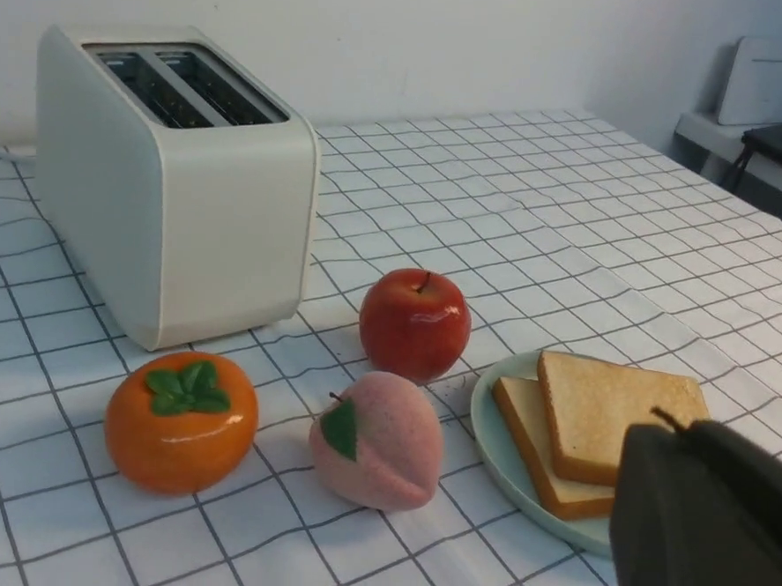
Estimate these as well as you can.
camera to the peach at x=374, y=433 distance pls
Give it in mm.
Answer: about 446 mm
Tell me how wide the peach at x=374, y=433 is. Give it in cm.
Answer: about 7.7 cm
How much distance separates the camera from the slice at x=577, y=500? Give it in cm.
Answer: about 49.6 cm
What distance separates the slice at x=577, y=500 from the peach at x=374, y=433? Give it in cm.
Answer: about 14.5 cm
